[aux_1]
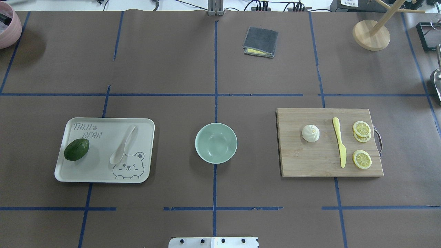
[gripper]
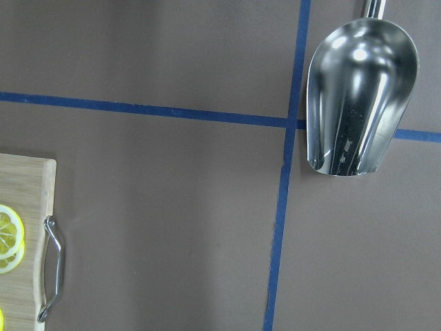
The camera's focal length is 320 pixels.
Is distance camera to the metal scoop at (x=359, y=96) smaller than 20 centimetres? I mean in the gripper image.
Nope
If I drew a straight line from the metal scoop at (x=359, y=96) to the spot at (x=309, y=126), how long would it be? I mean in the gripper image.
About 5.4 centimetres
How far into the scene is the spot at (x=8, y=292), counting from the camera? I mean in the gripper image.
About 34.4 centimetres
